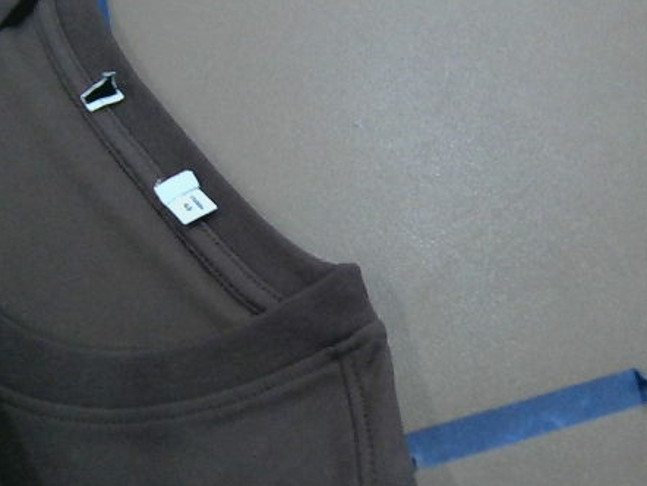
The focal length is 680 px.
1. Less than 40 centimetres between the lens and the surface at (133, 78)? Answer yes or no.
yes
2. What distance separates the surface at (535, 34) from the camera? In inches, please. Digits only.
9.6
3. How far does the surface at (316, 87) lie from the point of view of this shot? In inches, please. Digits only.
9.4
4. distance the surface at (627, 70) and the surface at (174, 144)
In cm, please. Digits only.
15.6
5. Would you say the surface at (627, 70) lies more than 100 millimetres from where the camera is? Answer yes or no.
yes
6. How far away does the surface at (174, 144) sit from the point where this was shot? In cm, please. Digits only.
22.9
